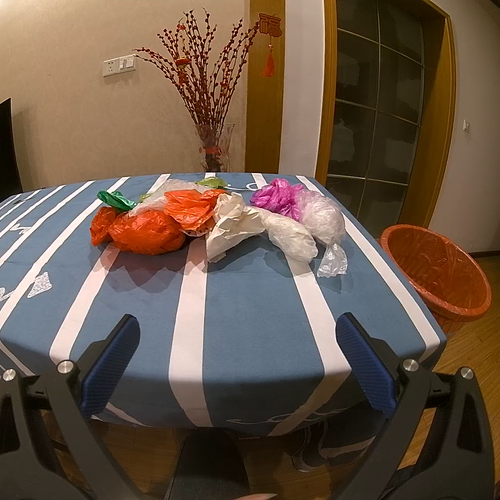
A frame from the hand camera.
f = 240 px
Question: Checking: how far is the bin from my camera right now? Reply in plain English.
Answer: Estimated at 43.6 cm.

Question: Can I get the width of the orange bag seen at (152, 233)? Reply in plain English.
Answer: Probably around 5.2 cm.

